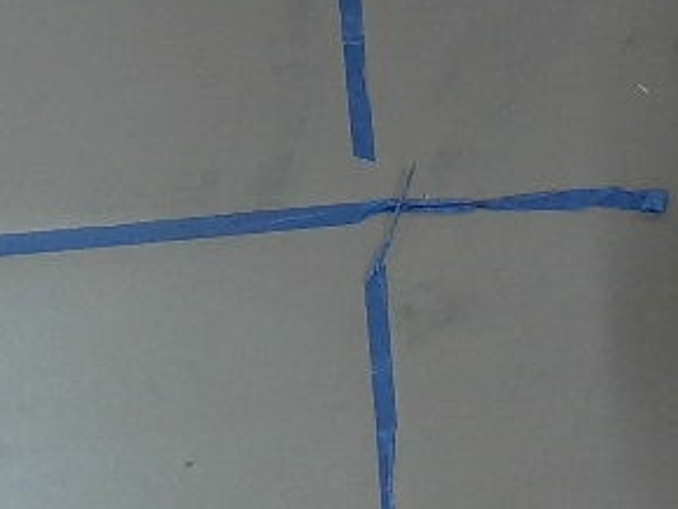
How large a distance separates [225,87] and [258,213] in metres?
0.059

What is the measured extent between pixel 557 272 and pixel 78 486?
0.796 feet

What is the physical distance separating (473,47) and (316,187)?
0.094 metres

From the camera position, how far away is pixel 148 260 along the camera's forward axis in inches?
19.45

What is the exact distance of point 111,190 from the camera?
1.616 feet

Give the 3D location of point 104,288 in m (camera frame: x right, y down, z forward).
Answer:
(-0.108, 0.016, 0.494)

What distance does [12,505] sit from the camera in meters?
0.495

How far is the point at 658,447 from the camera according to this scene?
1.662ft

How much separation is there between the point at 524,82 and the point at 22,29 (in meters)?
0.228

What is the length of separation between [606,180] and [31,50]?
0.267 m

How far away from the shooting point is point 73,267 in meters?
0.493

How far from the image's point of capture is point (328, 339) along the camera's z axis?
499 mm

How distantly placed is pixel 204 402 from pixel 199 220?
8.4 centimetres

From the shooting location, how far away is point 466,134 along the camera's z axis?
49.8 centimetres

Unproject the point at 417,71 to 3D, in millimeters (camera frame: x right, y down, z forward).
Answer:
(35, -83, 497)

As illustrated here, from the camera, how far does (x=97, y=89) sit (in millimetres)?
491

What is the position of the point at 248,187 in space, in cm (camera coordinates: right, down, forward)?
(-4.1, -3.0, 49.5)

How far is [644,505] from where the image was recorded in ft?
1.663
